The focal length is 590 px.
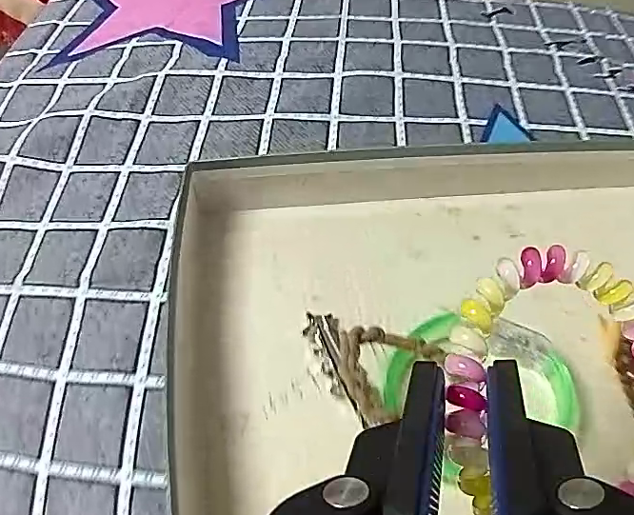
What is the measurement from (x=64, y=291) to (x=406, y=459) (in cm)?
22.9

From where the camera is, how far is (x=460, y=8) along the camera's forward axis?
43.0cm

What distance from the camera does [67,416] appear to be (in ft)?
0.756

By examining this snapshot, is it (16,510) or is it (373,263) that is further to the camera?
(373,263)

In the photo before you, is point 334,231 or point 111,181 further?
point 111,181

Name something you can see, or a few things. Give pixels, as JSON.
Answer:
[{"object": "beaded bracelet", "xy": [556, 328]}]

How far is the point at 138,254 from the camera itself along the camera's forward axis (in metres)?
0.282

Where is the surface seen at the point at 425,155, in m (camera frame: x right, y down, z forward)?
(0.051, -0.049, 0.276)

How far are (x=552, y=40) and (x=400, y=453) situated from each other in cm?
40.8

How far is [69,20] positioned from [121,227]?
9.70 inches

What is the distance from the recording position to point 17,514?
0.665ft

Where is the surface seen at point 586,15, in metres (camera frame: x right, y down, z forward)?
(0.221, -0.208, 0.430)

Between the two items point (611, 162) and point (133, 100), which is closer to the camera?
point (611, 162)

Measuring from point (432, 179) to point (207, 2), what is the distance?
0.878 feet

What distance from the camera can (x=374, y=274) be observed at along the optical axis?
0.878 feet

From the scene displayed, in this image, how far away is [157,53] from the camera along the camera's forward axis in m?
0.389

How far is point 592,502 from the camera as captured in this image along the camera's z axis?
6.8cm

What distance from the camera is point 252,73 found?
0.369 m
